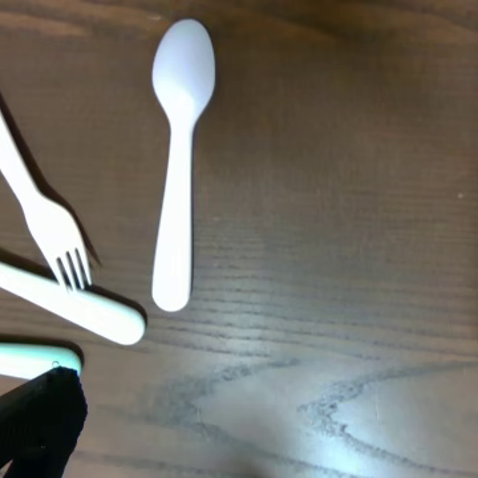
[request] Distance, please: fingertips to the white fork at pixel [52, 225]. In centimetres, please. Answer in a sentence.
[reply] The straight-line distance between the gripper tips and the white fork at pixel [52, 225] is 19.8 cm.
[request] Tell me the sideways offset of the spoon at pixel [23, 360] relative to the end effector. In centimetres, please. Answer in a sentence.
[reply] Lining my fingers up with the spoon at pixel [23, 360] takes a sideways move of 15.0 cm left.
